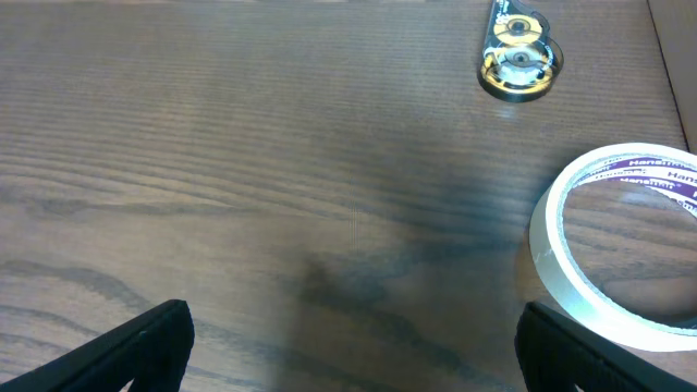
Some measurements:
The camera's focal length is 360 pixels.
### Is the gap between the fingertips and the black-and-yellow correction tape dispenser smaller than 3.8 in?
Nope

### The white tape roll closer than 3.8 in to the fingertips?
Nope

